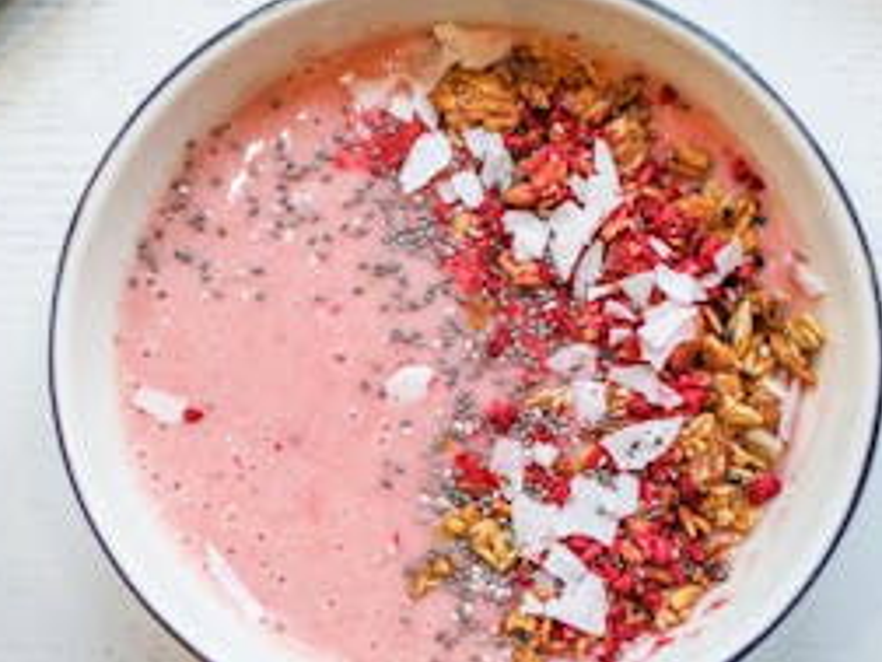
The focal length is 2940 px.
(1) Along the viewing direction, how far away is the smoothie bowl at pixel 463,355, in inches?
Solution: 21.9in.
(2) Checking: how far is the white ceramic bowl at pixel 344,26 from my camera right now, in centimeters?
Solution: 55.2cm.
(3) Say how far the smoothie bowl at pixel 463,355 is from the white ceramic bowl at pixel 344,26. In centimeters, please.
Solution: 6.6cm.
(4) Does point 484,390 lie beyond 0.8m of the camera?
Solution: No.
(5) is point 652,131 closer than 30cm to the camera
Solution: No.
